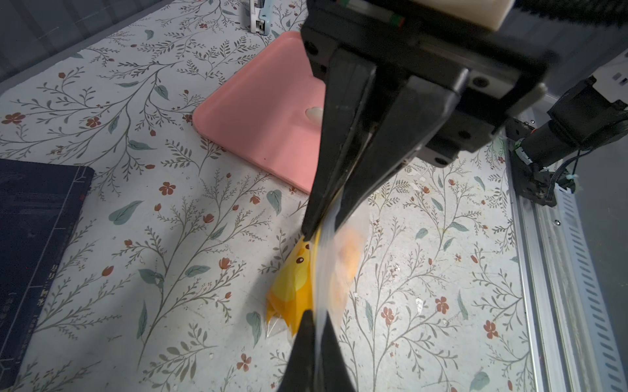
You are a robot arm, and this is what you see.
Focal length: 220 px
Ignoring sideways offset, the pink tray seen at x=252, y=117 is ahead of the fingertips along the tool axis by 28 cm.
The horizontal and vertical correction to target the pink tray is 9 cm to the left and 4 cm up.
